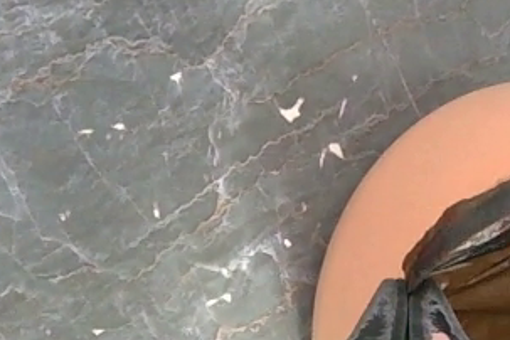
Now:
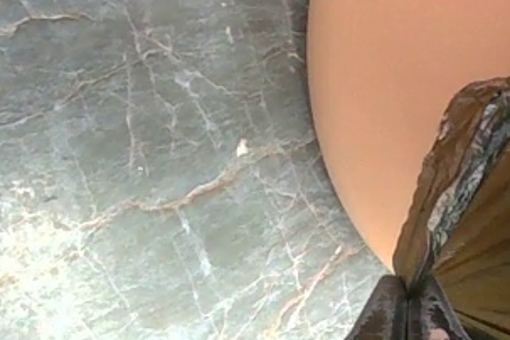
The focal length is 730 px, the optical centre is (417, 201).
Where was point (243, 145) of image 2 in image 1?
out of view
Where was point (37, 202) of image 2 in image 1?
out of view
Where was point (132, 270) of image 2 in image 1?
out of view
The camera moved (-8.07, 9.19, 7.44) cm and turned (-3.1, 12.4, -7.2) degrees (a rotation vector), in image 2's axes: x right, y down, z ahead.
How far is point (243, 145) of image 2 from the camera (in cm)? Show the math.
Same point in image 1: out of view, so can't triangulate
Depth by eye ≈ 21.1 cm
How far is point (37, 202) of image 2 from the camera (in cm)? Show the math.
Same point in image 1: out of view, so can't triangulate
Depth by eye ≈ 17.3 cm
